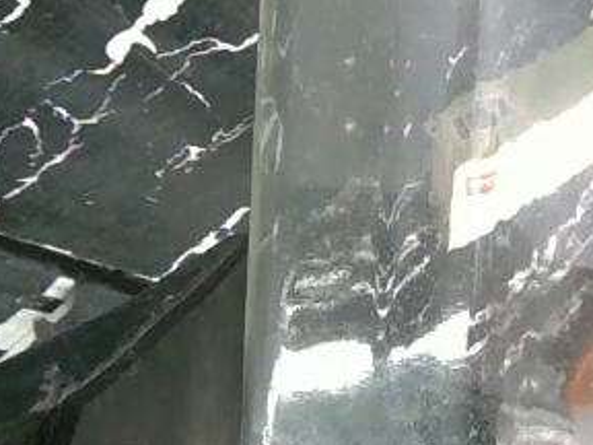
Input: hey which is further back, the spot at x=303, y=242 or the spot at x=87, y=316
(A) the spot at x=303, y=242
(B) the spot at x=87, y=316
Output: B
Input: How far apart, point to point, are the spot at x=233, y=31 and the spot at x=324, y=141?
(A) 947 mm
(B) 296 mm
(C) 529 mm
(D) 165 mm
Output: D
Input: Estimate depth: the spot at x=571, y=89.
(A) 59 mm
(B) 101 mm
(C) 34 mm
(D) 20 mm
Output: B
Input: Judging by depth only, is the spot at x=264, y=365 nearer to the viewer than the spot at x=233, y=31?
(A) Yes
(B) No
Output: A
Input: Distance of the spot at x=328, y=353 relative to the spot at x=264, y=365?
Output: 9 mm.
Input: So how far away from us is the spot at x=328, y=353 in this picture?
(A) 113 mm
(B) 240 mm
Output: A
Input: How far from the spot at x=571, y=89 is the spot at x=303, y=242?
(A) 38 mm
(B) 65 mm
Output: A
Input: Tell me the distance from the viewpoint to the spot at x=324, y=141.
(A) 492 mm
(B) 110 mm
(C) 1040 mm
(D) 233 mm
Output: B
